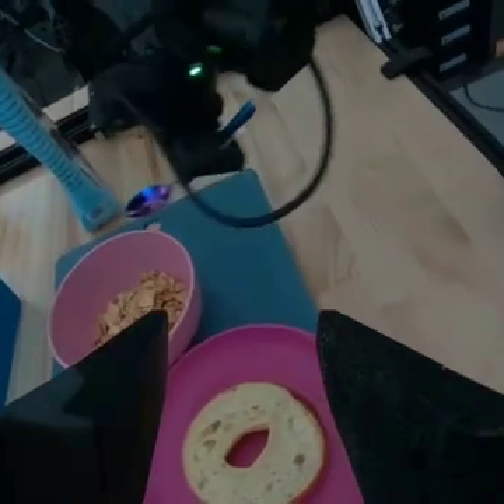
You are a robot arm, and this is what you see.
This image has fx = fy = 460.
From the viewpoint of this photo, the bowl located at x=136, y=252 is 45 centimeters away.
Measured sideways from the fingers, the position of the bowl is 8 centimeters to the left.
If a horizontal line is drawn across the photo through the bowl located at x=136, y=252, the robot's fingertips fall below it.
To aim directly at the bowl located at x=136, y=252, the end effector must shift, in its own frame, down.
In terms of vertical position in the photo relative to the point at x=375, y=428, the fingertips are further up.
